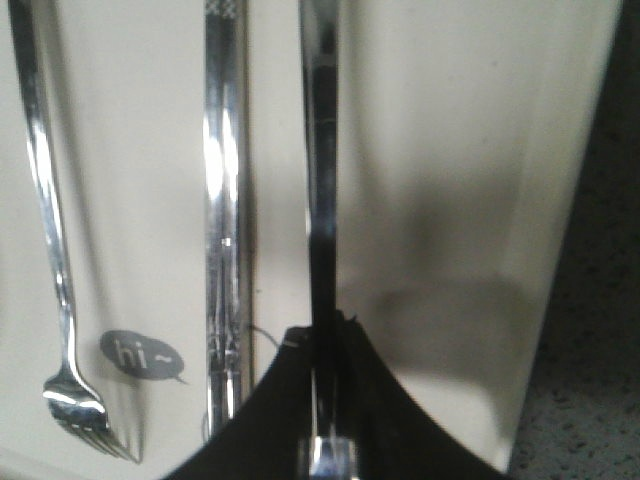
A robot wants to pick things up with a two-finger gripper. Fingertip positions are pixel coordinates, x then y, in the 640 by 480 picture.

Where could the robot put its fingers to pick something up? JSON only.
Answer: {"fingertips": [[38, 396], [153, 378]]}

